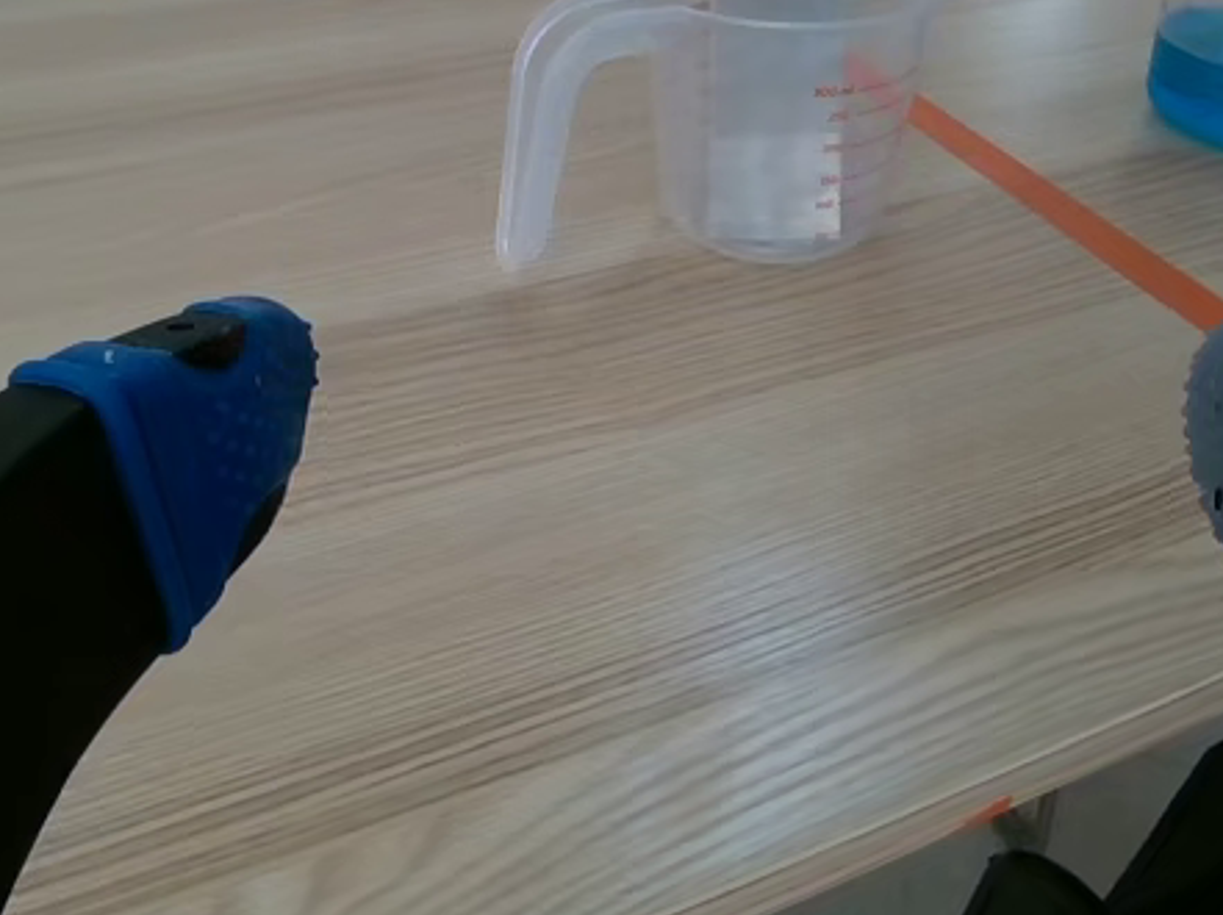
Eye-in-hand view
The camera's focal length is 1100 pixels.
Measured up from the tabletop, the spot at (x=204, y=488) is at 0.126 meters.
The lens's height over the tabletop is 0.194 meters.
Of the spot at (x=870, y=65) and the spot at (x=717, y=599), the spot at (x=870, y=65) is higher.
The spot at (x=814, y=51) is 0.081 meters above the tabletop.
